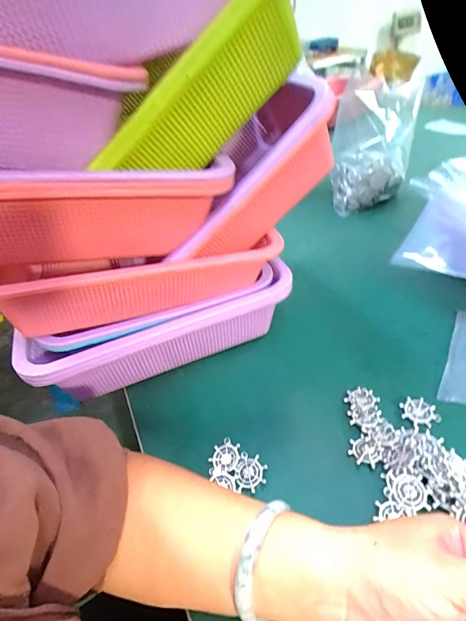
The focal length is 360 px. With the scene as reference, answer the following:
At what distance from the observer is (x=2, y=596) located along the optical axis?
0.173 m

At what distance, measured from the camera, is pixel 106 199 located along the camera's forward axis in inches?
10.76

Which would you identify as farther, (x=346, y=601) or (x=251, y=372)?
(x=251, y=372)

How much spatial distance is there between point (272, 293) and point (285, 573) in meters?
0.252

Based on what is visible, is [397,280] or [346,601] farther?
[397,280]

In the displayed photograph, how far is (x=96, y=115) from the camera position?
0.851 ft

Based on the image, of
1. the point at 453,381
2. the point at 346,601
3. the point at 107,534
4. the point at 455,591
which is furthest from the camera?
the point at 453,381

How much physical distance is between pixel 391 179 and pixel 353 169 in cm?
7.4

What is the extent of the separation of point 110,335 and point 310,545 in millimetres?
254

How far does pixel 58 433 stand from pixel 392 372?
336 millimetres

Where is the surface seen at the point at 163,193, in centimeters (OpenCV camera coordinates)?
(-5.5, -9.2, 28.3)

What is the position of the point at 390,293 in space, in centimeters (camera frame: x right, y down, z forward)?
(22.8, -2.4, 52.1)

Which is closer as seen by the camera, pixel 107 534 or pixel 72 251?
pixel 107 534

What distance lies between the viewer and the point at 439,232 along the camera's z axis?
442 millimetres

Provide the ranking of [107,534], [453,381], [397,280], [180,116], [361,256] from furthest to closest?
[361,256], [397,280], [453,381], [180,116], [107,534]

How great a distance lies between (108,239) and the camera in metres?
0.318

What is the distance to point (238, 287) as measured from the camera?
0.400 metres

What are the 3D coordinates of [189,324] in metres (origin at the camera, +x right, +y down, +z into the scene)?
(-0.044, 0.014, 0.365)

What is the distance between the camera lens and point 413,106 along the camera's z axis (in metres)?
0.708

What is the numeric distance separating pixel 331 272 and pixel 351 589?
1.456 ft

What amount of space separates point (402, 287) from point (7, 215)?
494 mm

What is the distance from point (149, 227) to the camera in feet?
1.038

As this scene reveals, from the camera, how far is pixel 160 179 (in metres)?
0.271
